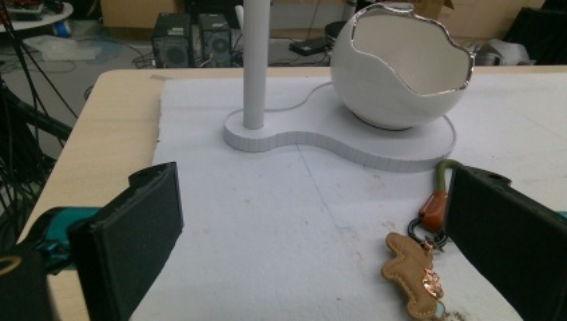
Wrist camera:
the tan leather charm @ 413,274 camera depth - 18.3cm
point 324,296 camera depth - 17.7cm
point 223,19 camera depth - 171.9cm
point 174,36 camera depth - 136.1cm
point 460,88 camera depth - 25.9cm
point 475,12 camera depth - 249.5cm
